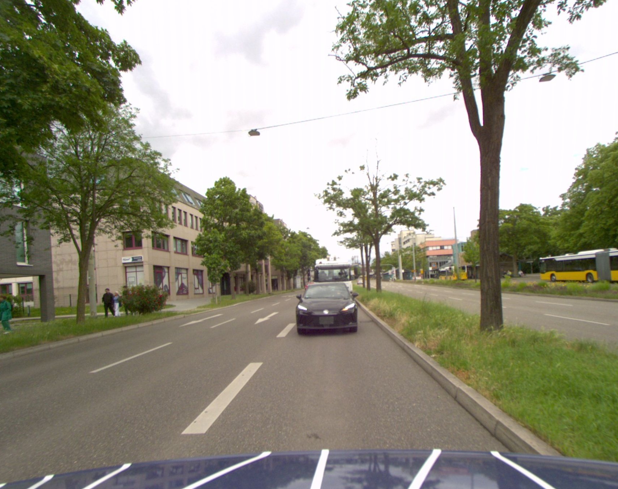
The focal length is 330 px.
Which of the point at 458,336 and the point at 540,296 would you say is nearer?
the point at 458,336

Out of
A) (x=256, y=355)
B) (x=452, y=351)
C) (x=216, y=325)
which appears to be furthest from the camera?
(x=216, y=325)

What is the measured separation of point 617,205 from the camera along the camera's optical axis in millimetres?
33876

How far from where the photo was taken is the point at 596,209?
3228 centimetres

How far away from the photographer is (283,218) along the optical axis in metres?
74.9

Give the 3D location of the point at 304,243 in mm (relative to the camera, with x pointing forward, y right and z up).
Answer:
(71732, -954, 64)

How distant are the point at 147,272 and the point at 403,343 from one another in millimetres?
29515

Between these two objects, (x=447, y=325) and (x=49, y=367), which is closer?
(x=49, y=367)

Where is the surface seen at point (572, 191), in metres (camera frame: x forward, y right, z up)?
(38.39, 31.05, 6.13)

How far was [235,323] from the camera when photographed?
14080 millimetres

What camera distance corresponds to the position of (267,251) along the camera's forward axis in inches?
1696

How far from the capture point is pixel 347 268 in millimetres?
19174

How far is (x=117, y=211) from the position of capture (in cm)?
1324

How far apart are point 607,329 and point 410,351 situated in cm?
706

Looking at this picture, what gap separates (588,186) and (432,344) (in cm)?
4271

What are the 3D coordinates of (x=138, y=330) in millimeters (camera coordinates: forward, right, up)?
(12750, -6539, -3345)

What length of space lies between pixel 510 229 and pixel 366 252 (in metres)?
32.3

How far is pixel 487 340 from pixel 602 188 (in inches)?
1654

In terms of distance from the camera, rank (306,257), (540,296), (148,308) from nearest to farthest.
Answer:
(148,308)
(540,296)
(306,257)

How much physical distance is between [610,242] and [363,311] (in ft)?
103

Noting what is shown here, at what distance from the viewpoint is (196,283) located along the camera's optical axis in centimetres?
4044

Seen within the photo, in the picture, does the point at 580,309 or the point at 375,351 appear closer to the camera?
the point at 375,351

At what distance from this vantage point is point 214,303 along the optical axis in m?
29.6
